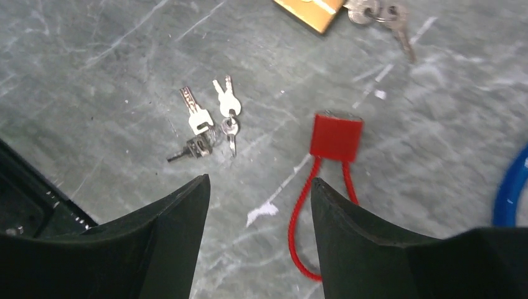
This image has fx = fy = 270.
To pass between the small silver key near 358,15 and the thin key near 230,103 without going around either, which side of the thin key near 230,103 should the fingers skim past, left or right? right
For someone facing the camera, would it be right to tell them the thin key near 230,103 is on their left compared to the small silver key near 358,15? no
